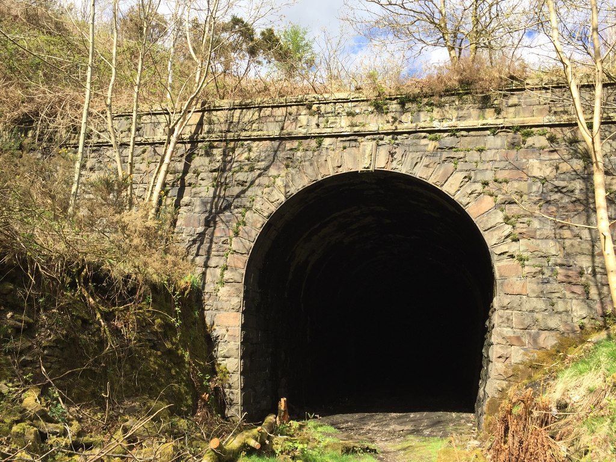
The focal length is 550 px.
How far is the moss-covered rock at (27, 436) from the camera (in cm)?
480.5
